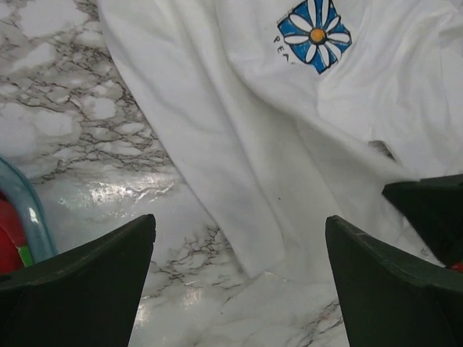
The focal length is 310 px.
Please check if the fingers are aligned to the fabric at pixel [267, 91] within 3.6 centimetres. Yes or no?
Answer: no
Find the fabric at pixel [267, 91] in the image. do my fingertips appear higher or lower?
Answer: lower
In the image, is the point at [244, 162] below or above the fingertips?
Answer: above
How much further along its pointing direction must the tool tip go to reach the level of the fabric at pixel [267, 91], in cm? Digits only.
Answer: 18.3
